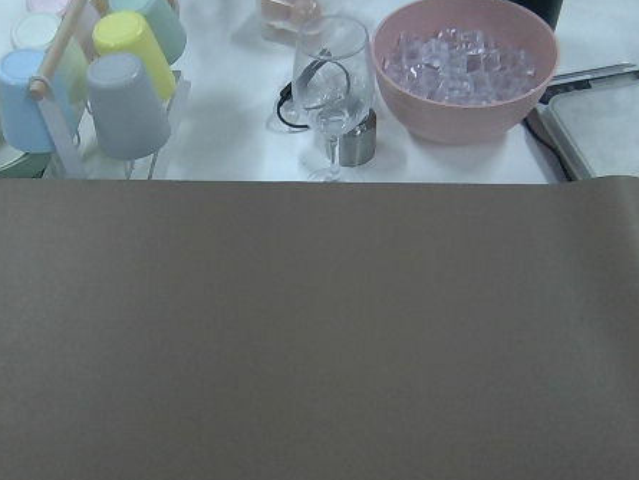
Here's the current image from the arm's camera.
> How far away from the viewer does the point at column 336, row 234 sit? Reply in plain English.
The camera is 56.2 cm from the point at column 336, row 234.
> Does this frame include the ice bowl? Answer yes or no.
yes
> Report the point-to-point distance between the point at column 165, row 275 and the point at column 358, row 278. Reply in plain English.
roughly 15.8 cm
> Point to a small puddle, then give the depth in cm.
I'd need a view that shows the small puddle, and this one doesn't.
